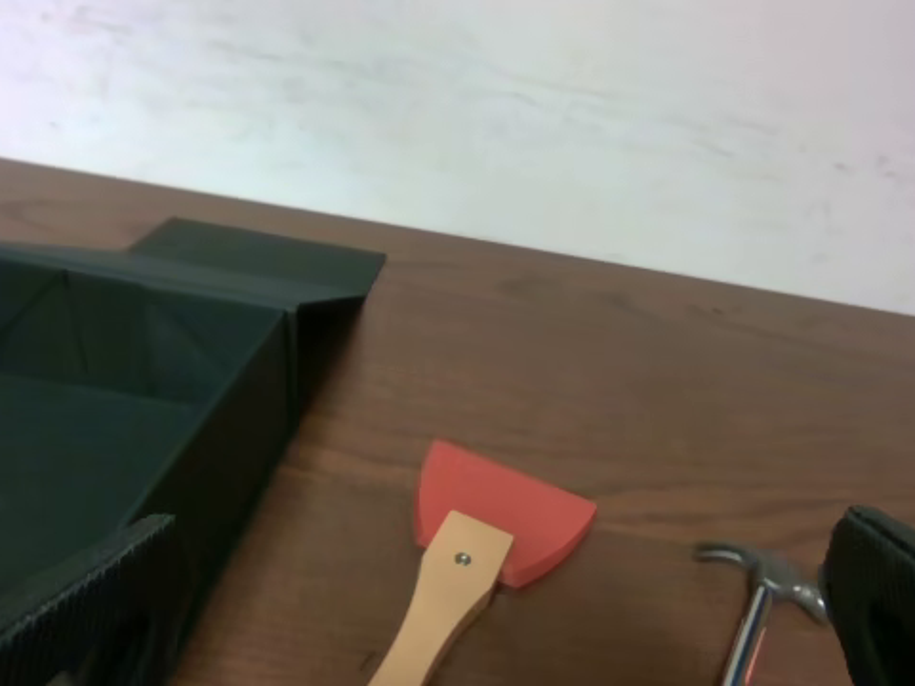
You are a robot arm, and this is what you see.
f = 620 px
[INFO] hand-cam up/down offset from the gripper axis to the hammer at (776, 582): 170 mm down
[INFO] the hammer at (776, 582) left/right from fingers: 151 mm right
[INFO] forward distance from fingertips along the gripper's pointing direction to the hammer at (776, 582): 162 mm
